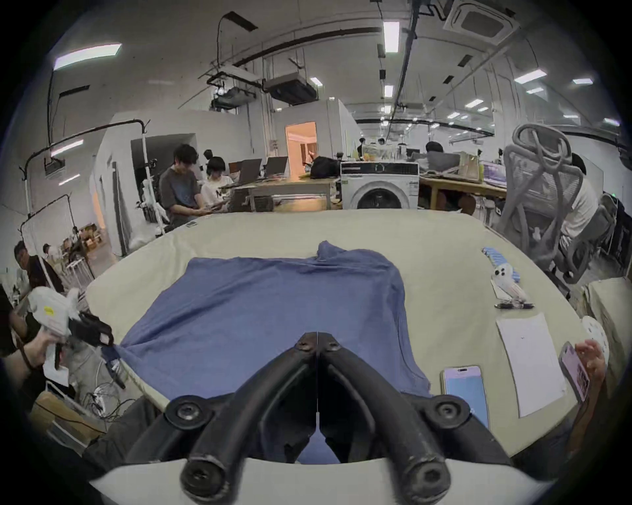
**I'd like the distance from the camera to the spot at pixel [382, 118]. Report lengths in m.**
5.879 m

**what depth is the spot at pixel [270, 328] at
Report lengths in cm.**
32.5 cm

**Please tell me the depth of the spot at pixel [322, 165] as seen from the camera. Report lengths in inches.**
50.8 in

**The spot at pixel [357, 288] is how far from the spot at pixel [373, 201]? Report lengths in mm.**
1128 mm

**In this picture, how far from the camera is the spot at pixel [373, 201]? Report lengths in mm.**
1362 mm

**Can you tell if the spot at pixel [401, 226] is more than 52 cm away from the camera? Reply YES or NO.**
YES

